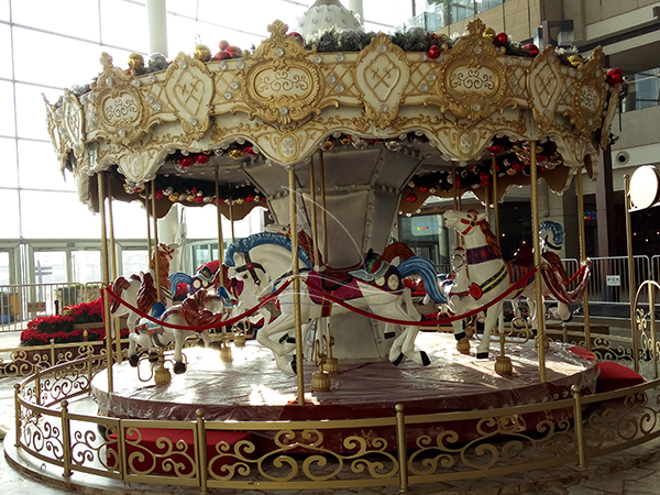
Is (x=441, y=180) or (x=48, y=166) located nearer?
(x=441, y=180)

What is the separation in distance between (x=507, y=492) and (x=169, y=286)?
5416 mm

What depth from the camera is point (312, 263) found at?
6.51 metres

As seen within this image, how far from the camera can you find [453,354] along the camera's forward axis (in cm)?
736

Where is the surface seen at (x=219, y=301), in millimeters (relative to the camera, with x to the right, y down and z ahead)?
(-1230, 606, 6934)

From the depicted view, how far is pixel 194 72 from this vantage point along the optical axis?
5172 millimetres

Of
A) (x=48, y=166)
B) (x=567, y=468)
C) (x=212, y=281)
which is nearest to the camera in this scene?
(x=567, y=468)

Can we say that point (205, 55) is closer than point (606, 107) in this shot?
Yes

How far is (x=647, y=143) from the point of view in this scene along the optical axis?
55.0 feet

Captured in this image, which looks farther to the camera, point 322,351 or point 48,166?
point 48,166

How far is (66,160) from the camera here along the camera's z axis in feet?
21.4

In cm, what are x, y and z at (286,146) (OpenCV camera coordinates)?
(-36, -82, 511)

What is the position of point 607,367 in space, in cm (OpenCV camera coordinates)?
(299, 130, 671)

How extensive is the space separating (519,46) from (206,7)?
15.0 meters

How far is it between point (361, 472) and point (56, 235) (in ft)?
48.8

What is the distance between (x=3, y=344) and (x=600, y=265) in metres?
13.4

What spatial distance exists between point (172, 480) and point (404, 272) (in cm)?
295

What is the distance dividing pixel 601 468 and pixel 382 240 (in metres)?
3.66

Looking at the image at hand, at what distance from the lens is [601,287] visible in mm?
14539

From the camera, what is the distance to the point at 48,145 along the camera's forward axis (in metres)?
16.9

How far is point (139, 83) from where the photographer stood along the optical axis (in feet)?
17.8

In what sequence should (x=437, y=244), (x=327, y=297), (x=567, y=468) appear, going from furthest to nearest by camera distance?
(x=437, y=244), (x=327, y=297), (x=567, y=468)

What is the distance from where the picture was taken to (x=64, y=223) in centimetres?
1734
